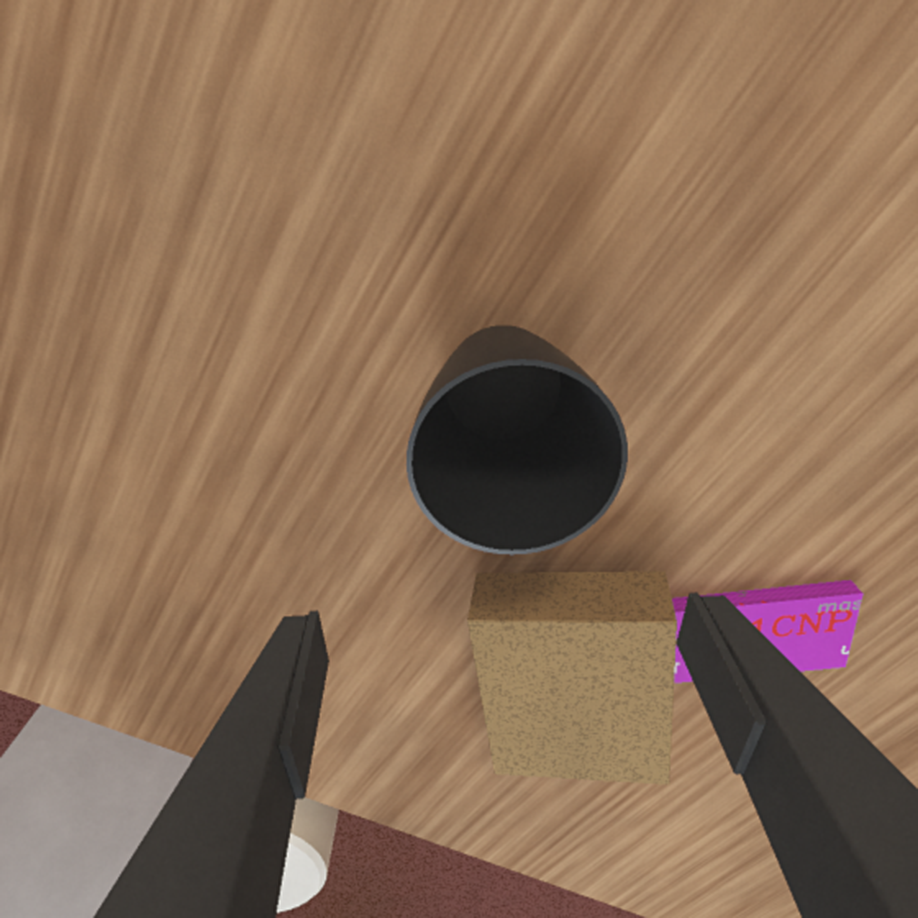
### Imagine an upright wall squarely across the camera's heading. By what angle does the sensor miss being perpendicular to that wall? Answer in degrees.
about 28°

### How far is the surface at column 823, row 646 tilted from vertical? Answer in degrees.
about 90°

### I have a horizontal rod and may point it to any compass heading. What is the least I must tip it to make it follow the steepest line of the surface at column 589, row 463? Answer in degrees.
about 83°

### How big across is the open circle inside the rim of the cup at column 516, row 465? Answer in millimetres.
about 54 millimeters

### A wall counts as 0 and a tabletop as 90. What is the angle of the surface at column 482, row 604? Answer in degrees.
about 0°

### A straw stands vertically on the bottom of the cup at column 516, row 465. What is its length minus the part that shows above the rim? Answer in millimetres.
about 55 millimeters

